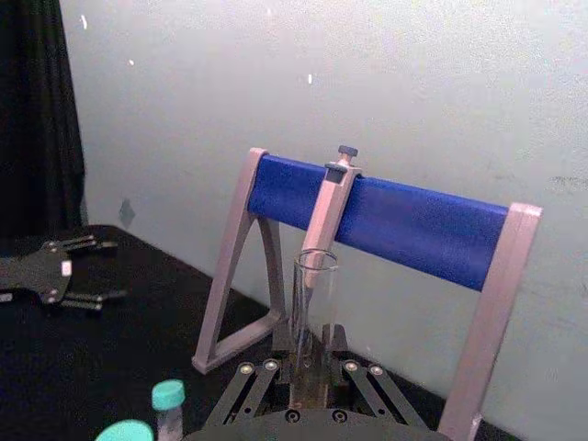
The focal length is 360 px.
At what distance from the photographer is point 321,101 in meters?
0.473

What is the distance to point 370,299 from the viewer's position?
0.488m

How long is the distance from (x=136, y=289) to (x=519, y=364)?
55.8 centimetres

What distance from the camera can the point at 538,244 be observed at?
35.8cm

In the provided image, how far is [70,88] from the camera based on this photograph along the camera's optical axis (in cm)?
86.9

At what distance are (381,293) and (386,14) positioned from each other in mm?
335

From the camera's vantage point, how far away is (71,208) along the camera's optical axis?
36.85 inches

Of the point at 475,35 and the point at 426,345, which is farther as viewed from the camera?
the point at 426,345

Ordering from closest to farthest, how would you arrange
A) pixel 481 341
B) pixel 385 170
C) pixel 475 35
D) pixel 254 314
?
pixel 481 341 → pixel 475 35 → pixel 385 170 → pixel 254 314

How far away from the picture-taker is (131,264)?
0.702m

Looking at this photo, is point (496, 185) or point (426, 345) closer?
point (496, 185)

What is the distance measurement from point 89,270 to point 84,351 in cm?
24.0

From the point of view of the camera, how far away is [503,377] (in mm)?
399

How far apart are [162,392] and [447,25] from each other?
0.421 meters

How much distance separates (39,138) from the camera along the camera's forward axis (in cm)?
86.4

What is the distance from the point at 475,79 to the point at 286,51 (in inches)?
9.75

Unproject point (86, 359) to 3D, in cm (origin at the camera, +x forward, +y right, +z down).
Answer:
(44.4, -25.4, 17.2)

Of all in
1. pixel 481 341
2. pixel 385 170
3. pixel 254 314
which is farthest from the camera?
pixel 254 314

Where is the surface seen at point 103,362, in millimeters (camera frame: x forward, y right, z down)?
(443, -233, 175)

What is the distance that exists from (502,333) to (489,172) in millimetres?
178

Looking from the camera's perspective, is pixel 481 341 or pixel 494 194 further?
pixel 494 194

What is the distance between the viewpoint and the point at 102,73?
30.83 inches

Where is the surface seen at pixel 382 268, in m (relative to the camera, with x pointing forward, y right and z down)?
(0.468, 0.117, 0.062)
